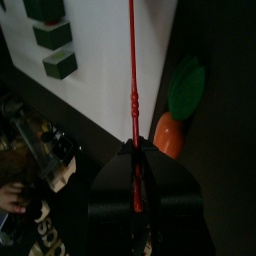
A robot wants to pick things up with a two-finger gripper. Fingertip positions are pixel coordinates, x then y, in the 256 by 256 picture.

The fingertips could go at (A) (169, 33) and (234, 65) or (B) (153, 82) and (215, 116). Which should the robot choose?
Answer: B

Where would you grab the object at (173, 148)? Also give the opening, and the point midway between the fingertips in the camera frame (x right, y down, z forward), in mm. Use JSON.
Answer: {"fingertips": [[155, 91], [214, 115]], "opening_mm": 68, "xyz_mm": [62, -22, 179]}

